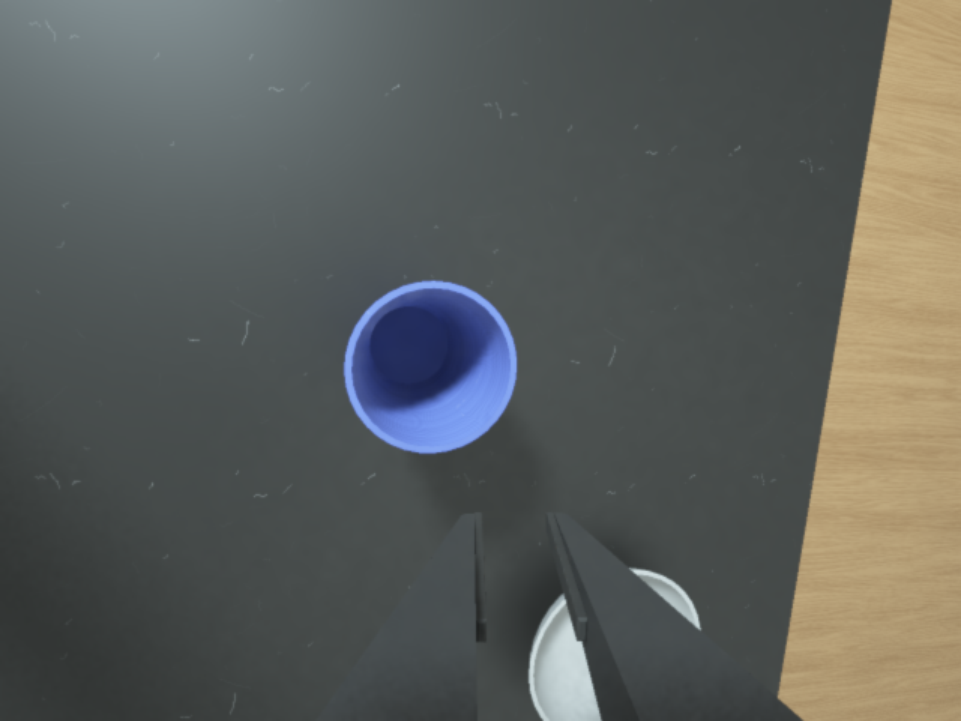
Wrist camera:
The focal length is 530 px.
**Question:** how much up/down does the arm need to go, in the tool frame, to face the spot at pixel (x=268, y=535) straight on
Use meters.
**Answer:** down 0.110 m

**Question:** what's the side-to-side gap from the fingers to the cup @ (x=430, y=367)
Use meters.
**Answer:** left 0.036 m

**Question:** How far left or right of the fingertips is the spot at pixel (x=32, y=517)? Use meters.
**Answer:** left 0.260 m

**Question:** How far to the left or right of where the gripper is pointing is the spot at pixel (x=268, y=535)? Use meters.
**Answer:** left 0.138 m

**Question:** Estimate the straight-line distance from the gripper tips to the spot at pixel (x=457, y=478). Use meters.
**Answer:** 0.239 m

